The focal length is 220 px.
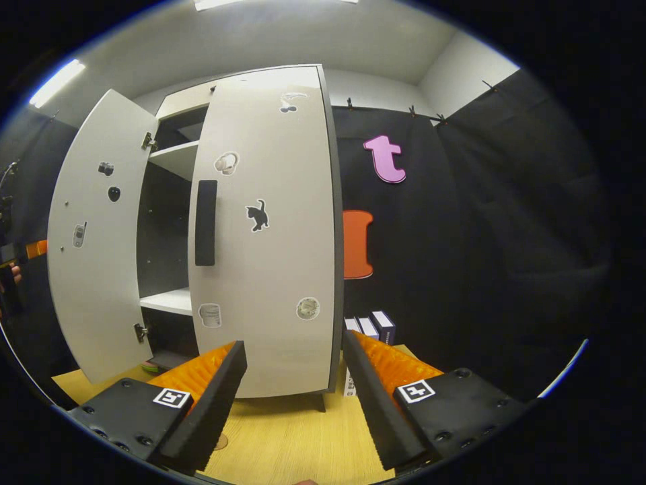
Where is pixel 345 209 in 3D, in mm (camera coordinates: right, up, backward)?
(101, 164, -929)

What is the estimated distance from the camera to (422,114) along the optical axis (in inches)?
40.47

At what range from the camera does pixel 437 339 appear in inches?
34.66

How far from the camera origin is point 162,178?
0.509 meters

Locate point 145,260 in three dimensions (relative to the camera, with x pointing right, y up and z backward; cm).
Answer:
(-49.9, -5.5, -45.4)

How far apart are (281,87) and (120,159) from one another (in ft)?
1.551

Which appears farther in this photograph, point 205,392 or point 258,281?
point 258,281

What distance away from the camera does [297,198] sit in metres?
0.410

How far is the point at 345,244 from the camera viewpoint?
35.78 inches

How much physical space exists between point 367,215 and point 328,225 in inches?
21.86

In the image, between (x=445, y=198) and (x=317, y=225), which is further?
(x=445, y=198)

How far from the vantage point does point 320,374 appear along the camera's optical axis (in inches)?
15.64

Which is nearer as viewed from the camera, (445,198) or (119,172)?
(119,172)

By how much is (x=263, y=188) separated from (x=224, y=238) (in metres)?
0.136

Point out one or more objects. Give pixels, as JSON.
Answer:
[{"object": "table", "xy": [287, 438]}]

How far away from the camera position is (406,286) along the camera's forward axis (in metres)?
0.910

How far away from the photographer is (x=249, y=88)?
1.400 feet

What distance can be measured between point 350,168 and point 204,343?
3.110 ft
